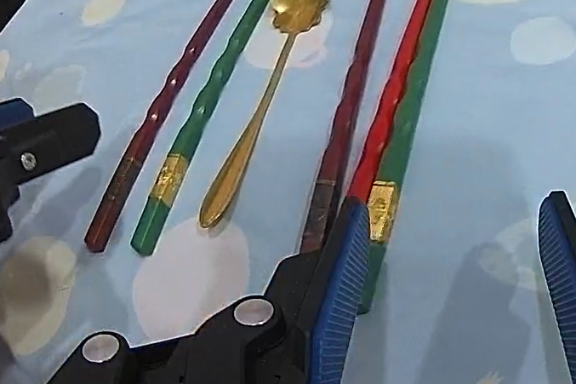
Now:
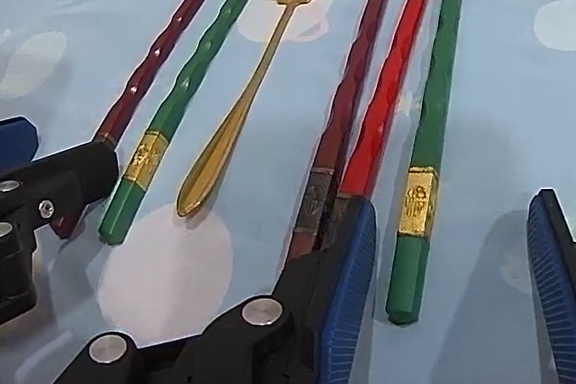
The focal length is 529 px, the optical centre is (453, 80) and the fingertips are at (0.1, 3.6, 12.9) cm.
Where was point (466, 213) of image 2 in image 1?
[451, 219]
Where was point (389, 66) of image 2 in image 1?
[389, 86]
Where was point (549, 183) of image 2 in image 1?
[555, 186]
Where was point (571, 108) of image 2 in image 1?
[543, 119]
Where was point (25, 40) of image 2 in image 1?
[47, 74]
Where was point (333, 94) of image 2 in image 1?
[333, 114]
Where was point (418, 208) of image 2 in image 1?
[377, 217]
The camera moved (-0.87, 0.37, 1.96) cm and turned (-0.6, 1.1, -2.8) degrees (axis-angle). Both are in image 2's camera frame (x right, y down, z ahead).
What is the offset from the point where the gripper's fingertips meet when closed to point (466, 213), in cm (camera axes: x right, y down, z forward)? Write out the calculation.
Match in image 1: (451, 219)
Lens distortion: small
With the camera's turn undone = (451, 219) rotated by (0.6, -1.1, 2.8) degrees = (434, 213)
Parallax in x = 434 - 466 = -32 px
Pixels from centre = 434 - 453 = -19 px
Depth = (focal length * move right - pixels from centre * move ahead) / parallax = (529 * (-0.87) - (-19) * 1.96) / (-32) = (-460.23 - (-37.24)) / (-32) = -422.99 / (-32) = 13.2 cm
Right of the camera = (x - centre x) * depth / focal length = (466 - 453) * 13.2 / 529 = 0.3 cm
Down from the camera = (y - centre y) * depth / focal length = (213 - 80) * 13.2 / 529 = 3.3 cm
Offset = (right, down, depth) - fingertips = (0.3, 3.3, 13.2) - (0.1, 3.6, 12.9) = (0.2, -0.3, 0.3) cm
Is that point where the fingertips would close? yes
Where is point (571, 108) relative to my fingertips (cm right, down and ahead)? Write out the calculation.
Match in image 1: (543, 119)
Lens distortion: small
With the camera's turn undone = (543, 119) rotated by (0.6, -1.1, 2.8) degrees = (531, 117)
Parallax in x = 531 - 571 = -40 px
Pixels from centre = 531 - 453 = 78 px
Depth = (focal length * move right - pixels from centre * move ahead) / parallax = (529 * (-0.87) - 78 * 1.96) / (-40) = (-460.23 - 152.88) / (-40) = -613.11 / (-40) = 15.3 cm
Right of the camera = (x - centre x) * depth / focal length = (571 - 453) * 15.3 / 529 = 3.4 cm
Down from the camera = (y - centre y) * depth / focal length = (108 - 80) * 15.3 / 529 = 0.8 cm
Offset = (right, down, depth) - fingertips = (3.4, 0.8, 15.3) - (0.1, 3.6, 12.9) = (3.3, -2.8, 2.4) cm
Is that point where the fingertips would close? no
